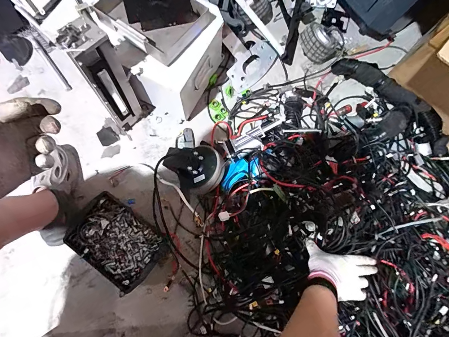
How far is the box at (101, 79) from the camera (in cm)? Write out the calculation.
Opposite edges: (70, 21), (140, 119)
True size ≈ 32.4 cm
Size in pixels = √((140 − 70)² + (119 − 21)²) = 120 px
Focal length ≈ 250 px
Depth = focal length × true size / size in pixels = 250 × 32.4 / 120 = 67.5 cm
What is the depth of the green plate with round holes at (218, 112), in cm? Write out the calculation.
Opposite edges: (212, 100), (224, 119)
True size ≈ 7.7 cm
Size in pixels = √((224 − 212)² + (119 − 100)²) = 22 px
Depth = focal length × true size / size in pixels = 250 × 7.7 / 22 = 87.5 cm
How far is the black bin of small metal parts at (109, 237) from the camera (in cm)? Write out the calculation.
Opposite edges: (80, 211), (148, 275)
True size ≈ 26.7 cm
Size in pixels = √((148 − 80)² + (275 − 211)²) = 93 px
Depth = focal length × true size / size in pixels = 250 × 26.7 / 93 = 71.8 cm
